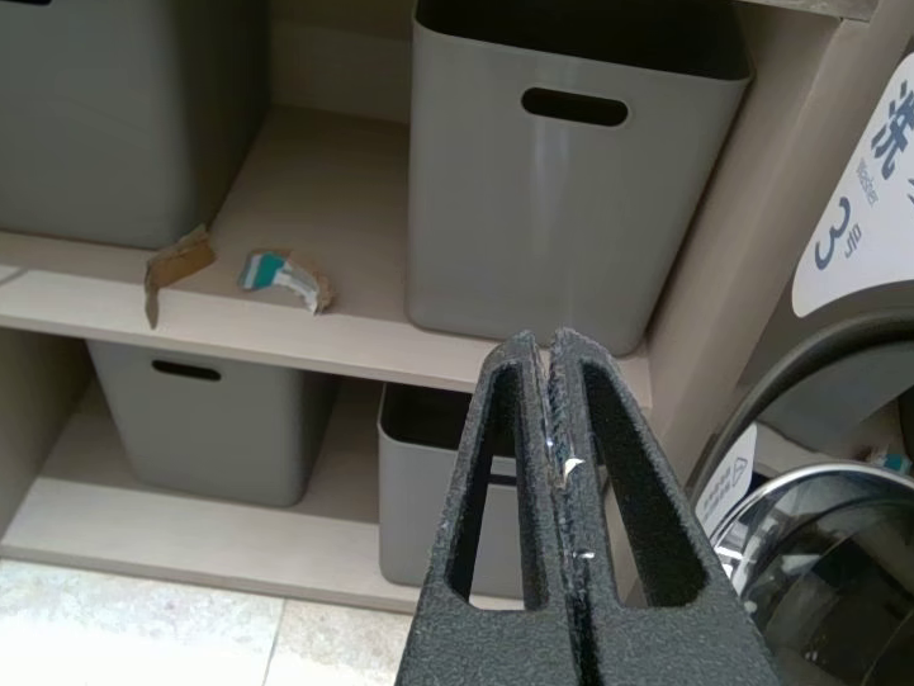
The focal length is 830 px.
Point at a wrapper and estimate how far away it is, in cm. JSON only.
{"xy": [284, 278], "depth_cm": 78.7}
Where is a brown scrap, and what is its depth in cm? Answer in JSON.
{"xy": [173, 268], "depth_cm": 77.3}
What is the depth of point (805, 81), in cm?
48.2
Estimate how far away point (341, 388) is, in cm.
119.9
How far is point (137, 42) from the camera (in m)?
0.65
